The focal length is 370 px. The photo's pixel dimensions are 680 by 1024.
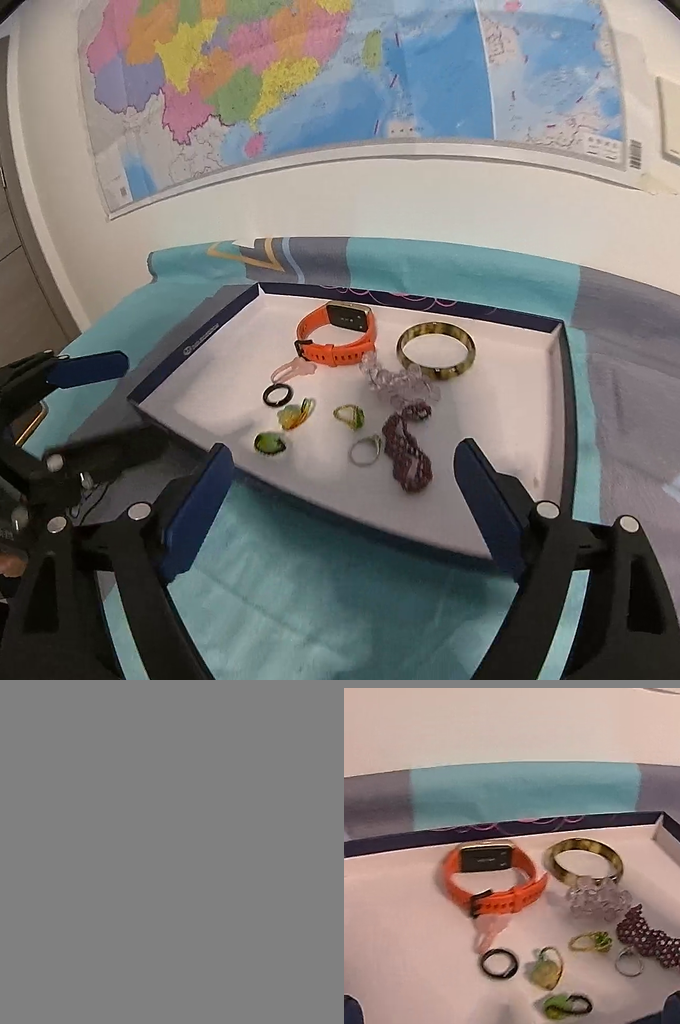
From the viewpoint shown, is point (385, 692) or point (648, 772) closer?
point (385, 692)

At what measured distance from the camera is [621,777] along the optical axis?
0.406 meters

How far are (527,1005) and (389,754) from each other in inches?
10.25

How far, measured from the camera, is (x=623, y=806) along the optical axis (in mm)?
422

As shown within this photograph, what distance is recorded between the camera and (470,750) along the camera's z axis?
0.357 metres

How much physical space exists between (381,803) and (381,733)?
67 millimetres

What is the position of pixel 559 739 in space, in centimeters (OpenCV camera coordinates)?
(5.0, -12.4, 38.0)

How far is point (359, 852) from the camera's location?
10.48 inches

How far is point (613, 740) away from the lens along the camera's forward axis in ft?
1.310

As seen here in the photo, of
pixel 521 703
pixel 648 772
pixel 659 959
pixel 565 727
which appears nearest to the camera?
pixel 659 959

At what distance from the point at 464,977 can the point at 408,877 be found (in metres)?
0.103

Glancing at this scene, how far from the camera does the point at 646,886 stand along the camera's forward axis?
11.44 inches

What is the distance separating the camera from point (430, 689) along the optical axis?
1.026 ft

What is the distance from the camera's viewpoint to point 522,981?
0.205 m

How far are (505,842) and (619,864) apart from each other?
3.84 inches

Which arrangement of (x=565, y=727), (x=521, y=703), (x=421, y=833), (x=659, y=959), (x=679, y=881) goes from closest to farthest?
1. (x=659, y=959)
2. (x=421, y=833)
3. (x=679, y=881)
4. (x=521, y=703)
5. (x=565, y=727)

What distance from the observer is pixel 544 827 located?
309 mm

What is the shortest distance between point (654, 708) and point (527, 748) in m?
0.164

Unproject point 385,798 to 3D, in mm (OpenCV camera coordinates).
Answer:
(-119, -56, 333)

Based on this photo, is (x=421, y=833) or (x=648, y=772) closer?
(x=421, y=833)

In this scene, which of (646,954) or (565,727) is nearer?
(646,954)

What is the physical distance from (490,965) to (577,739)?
0.271 m

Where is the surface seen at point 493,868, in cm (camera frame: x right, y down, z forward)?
(-1.4, 1.0, 28.8)
